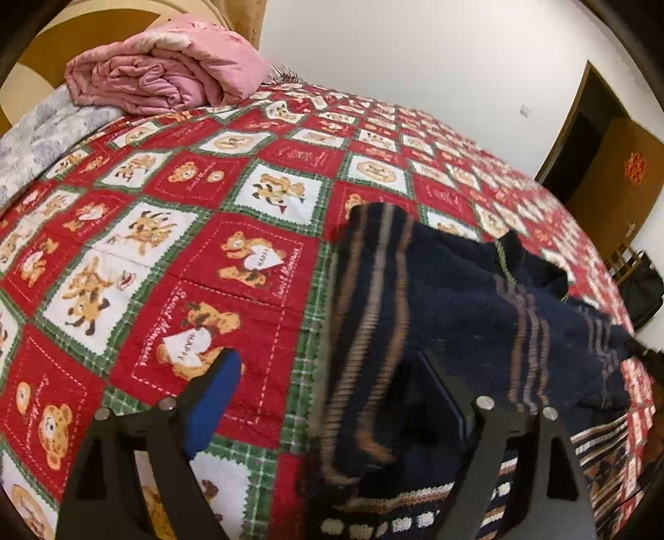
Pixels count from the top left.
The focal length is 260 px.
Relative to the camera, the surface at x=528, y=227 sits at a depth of 0.39m.
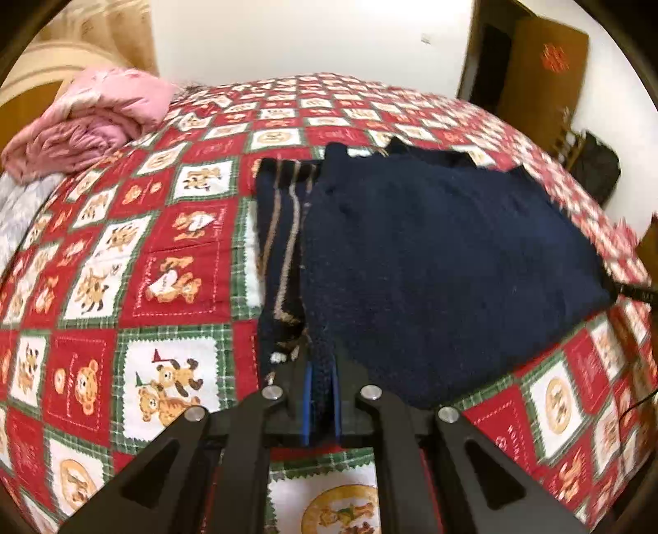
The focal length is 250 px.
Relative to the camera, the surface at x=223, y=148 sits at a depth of 0.33m.
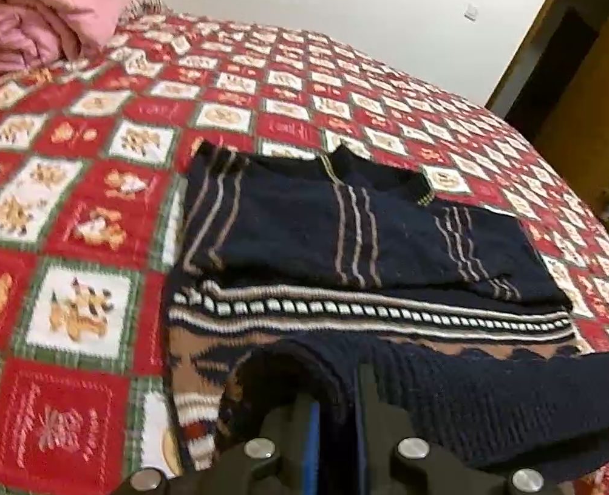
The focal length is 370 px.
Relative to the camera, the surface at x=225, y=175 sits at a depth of 0.40m.
